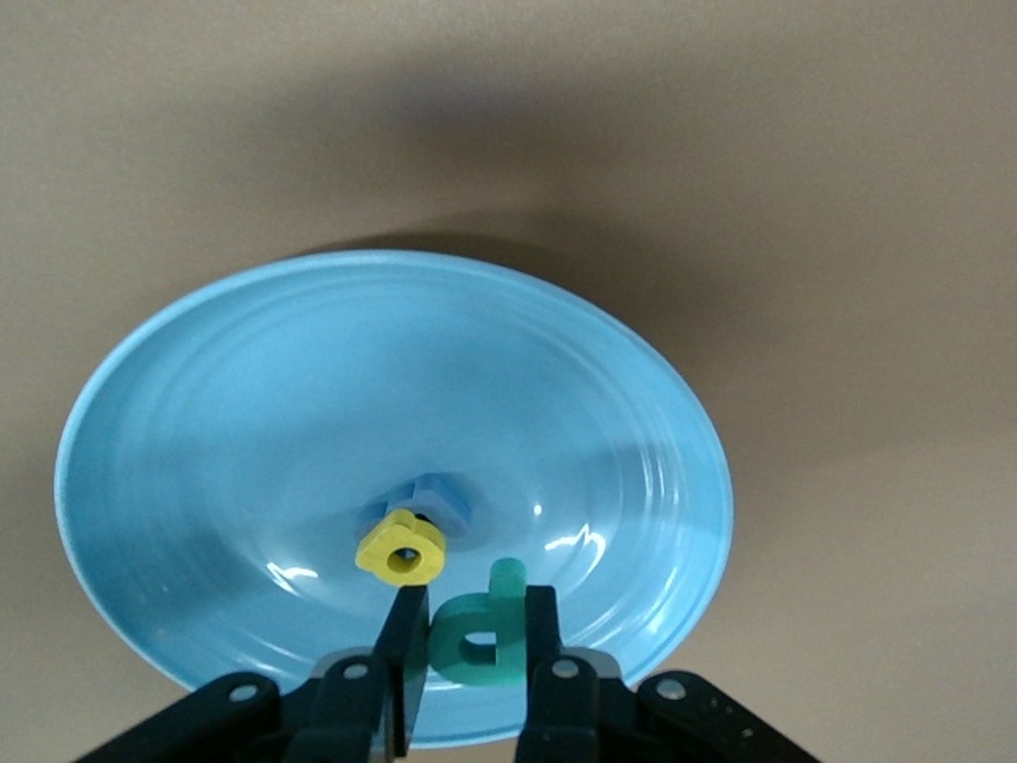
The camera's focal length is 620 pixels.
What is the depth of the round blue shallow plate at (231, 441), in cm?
16.7
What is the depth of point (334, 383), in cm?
17.8
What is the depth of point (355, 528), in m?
0.204
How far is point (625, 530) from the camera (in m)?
0.207
